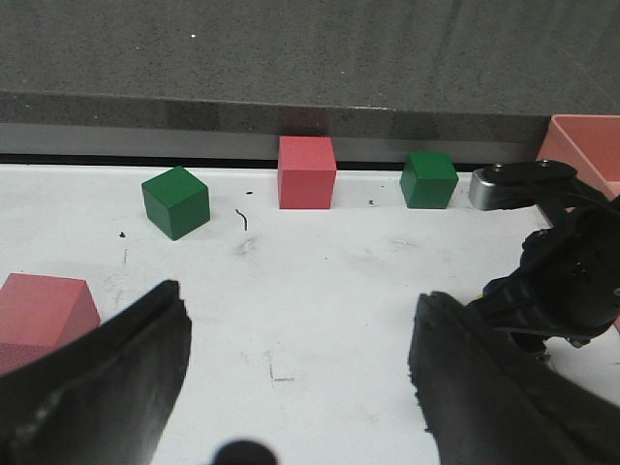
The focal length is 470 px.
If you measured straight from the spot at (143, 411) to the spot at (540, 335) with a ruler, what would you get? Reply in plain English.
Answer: ~28.8 centimeters
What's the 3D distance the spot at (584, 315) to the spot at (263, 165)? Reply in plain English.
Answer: ~40.0 centimeters
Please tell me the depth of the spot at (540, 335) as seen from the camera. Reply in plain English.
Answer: Approximately 31.2 centimeters.
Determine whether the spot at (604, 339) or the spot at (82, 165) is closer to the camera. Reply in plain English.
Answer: The spot at (604, 339) sits closer.
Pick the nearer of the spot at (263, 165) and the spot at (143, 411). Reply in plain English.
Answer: The spot at (143, 411) is in front.
